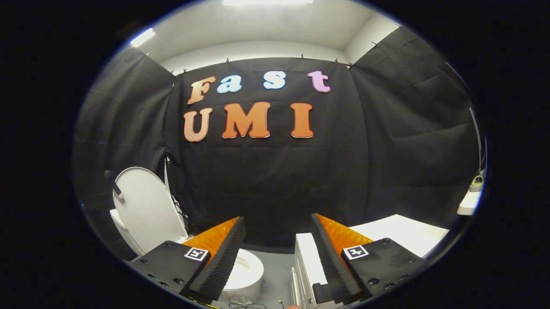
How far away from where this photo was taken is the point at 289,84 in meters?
1.074

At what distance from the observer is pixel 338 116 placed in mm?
1024

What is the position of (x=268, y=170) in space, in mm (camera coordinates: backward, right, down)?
(-1037, -47, 135)

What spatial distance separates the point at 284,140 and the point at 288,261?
3.896 feet

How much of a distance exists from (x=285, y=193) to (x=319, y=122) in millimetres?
671

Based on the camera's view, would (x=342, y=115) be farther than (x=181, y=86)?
No

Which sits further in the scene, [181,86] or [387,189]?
[181,86]

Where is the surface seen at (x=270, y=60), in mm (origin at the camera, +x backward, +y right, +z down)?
(-1131, -51, -1084)

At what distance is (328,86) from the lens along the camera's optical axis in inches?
41.45

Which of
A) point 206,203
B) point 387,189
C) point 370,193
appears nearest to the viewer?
point 387,189

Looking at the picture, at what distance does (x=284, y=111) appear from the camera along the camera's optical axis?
105.4 cm

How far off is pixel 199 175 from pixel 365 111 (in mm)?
1540

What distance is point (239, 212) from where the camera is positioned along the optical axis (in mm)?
1055

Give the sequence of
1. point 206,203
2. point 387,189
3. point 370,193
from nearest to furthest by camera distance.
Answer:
point 387,189 < point 370,193 < point 206,203

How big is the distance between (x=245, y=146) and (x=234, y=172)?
0.814 feet

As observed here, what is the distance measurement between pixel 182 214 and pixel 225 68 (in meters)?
1.839

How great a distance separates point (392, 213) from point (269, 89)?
147.0 centimetres

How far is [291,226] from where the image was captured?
1.009m

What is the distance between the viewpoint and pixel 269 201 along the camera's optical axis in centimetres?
102.6

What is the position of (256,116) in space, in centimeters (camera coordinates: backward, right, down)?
(-106.2, -14.0, -34.0)

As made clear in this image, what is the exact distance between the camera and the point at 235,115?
1.077 m

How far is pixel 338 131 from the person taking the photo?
1.013m
